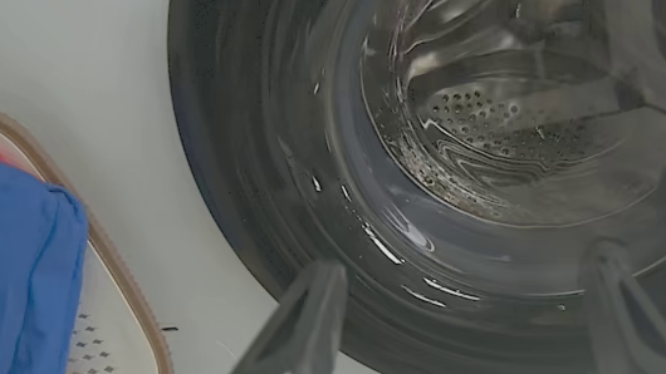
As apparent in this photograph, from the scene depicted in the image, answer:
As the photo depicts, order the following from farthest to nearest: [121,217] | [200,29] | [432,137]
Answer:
[121,217]
[432,137]
[200,29]

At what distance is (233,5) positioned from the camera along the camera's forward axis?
0.426m

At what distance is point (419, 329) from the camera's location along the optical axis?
0.507 m

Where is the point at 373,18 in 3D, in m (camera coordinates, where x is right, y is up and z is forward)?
(0.030, 0.119, 0.452)

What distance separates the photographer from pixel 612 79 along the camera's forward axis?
42.5cm

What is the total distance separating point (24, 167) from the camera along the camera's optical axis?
482 millimetres

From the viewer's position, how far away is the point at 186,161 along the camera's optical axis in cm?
48.9

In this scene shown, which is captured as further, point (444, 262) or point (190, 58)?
point (444, 262)

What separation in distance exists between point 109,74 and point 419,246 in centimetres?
27.2

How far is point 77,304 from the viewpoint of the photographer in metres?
0.498

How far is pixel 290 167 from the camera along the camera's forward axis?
1.560ft

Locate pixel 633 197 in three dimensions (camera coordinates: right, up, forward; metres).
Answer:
(0.233, -0.007, 0.451)

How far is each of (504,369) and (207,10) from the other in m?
0.351

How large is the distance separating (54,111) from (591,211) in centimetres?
44.0

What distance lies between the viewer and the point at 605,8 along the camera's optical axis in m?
0.405

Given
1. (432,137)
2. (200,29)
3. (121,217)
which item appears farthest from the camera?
(121,217)

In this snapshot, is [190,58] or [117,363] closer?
[190,58]

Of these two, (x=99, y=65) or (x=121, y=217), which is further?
(x=121, y=217)

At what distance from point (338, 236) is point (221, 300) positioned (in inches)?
6.75

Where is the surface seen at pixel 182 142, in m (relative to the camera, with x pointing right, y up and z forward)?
(-0.105, 0.031, 0.483)

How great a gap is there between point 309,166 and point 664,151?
0.264m

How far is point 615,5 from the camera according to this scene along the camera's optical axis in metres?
0.401

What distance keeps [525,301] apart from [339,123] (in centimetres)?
20.9
